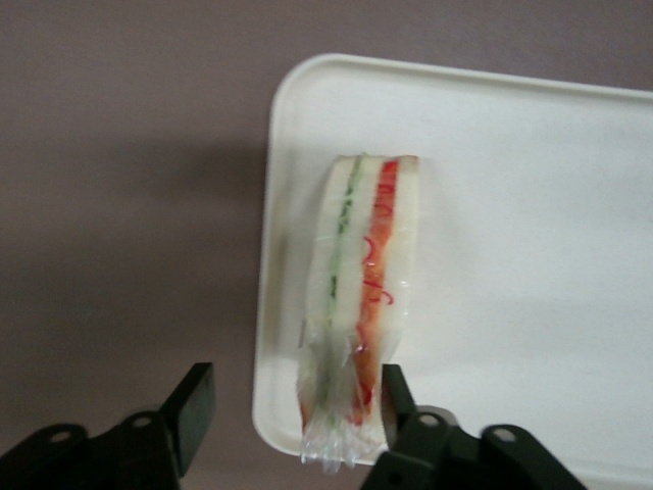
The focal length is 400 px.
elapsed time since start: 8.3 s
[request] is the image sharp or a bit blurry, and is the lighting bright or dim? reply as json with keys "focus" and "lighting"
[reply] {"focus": "a bit blurry", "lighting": "dim"}
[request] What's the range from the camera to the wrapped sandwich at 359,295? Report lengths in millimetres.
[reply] about 167 millimetres
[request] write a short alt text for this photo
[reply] a plastic-wrapped sandwich on a pale tray with black gripper fingers at the bottom of the frame.
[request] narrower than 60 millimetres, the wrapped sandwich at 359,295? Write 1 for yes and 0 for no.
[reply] 1
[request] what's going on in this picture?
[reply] a black two-fingered gripper is near a white-bread sandwich in clear wrap, which sits near the left edge of an off-white tray on a brownish surface.
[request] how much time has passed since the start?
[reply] 8.3 seconds
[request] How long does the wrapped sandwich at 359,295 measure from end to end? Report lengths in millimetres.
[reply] about 148 millimetres
